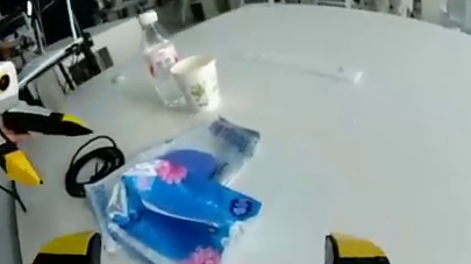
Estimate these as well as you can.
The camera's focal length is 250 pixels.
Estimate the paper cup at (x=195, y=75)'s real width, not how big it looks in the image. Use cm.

6.0

